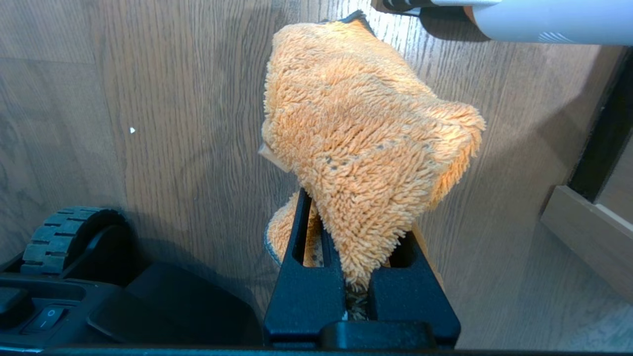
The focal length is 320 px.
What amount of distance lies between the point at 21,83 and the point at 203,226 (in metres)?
0.296

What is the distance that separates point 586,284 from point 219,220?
59.4 centimetres

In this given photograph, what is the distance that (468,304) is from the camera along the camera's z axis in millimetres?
532

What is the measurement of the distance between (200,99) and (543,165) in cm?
46.6

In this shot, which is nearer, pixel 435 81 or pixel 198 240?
pixel 435 81

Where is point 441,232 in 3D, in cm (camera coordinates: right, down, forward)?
(18.7, 8.6, 47.7)

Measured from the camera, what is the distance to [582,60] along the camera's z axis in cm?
37.2

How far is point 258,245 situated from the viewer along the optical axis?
0.498m

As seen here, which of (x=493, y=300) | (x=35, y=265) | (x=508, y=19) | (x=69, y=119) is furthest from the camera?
(x=493, y=300)

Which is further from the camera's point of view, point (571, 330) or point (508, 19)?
point (571, 330)

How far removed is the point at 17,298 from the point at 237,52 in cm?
33.2

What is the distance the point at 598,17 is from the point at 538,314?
0.526 meters

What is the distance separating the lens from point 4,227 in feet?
1.654

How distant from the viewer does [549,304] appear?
0.527 meters

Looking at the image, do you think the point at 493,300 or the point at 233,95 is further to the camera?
the point at 493,300

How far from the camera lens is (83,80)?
15.87 inches

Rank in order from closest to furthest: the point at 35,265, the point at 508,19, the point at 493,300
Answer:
the point at 508,19
the point at 35,265
the point at 493,300

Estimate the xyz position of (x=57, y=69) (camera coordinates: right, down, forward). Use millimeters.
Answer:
(-329, -133, 399)

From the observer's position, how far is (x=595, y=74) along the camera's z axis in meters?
0.377

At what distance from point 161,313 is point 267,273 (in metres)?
0.190

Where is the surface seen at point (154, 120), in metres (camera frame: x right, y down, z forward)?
(-0.217, -0.073, 0.420)

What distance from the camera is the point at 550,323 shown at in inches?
21.42

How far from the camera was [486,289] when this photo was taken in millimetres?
518
